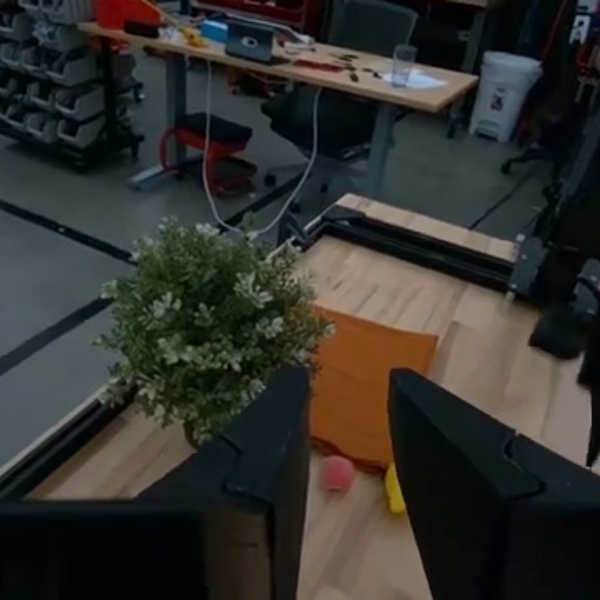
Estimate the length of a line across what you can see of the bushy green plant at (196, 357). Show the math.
Actual size ≈ 15.7 cm
Edge pixels: (168, 423), (248, 240)
Size in pixels = √((248 - 168)² + (423 - 240)²) = 200 px
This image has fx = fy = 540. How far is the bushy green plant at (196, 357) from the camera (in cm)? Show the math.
Distance from the camera = focal length × actual size / size in pixels = 540 × 15.7 / 200 = 42.4 cm
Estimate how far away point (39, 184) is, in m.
2.975
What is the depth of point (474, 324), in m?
0.744
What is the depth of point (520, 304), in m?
0.799
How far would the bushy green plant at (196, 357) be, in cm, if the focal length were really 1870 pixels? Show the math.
Distance from the camera = focal length × actual size / size in pixels = 1870 × 15.7 / 200 = 146.8 cm
